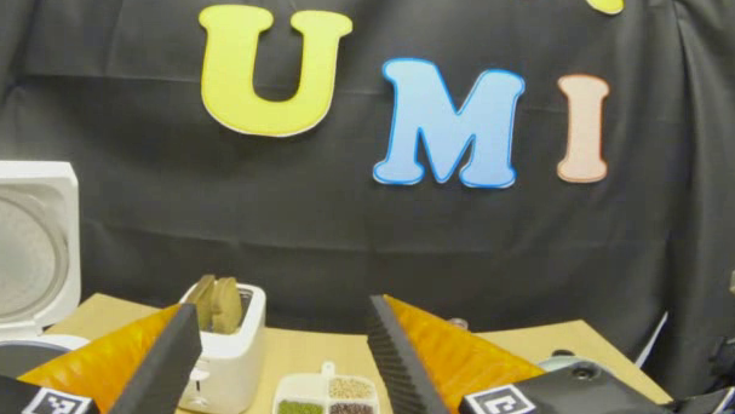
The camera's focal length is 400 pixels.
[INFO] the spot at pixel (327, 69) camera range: 82 cm
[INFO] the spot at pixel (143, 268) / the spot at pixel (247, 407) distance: 52 cm
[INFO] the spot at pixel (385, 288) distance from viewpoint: 96 cm
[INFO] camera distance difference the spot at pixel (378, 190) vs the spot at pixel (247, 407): 34 cm
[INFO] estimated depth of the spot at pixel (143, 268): 86 cm
